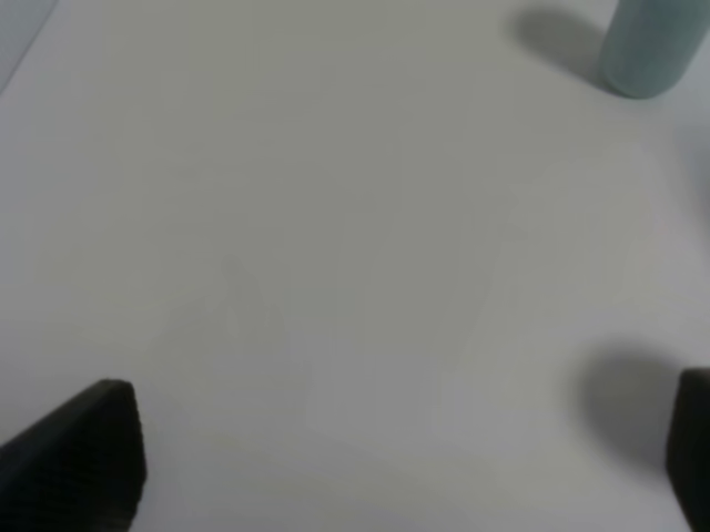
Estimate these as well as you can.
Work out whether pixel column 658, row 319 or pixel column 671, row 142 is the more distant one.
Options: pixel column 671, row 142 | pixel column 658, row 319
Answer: pixel column 671, row 142
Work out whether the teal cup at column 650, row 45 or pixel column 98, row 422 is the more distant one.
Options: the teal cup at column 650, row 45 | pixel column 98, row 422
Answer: the teal cup at column 650, row 45
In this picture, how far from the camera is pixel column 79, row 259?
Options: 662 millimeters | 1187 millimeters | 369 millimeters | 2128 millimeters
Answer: 369 millimeters
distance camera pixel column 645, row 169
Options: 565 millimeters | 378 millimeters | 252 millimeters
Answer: 378 millimeters
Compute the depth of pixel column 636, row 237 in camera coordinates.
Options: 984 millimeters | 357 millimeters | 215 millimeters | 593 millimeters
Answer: 357 millimeters
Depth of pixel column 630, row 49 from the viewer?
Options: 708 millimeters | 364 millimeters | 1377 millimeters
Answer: 364 millimeters
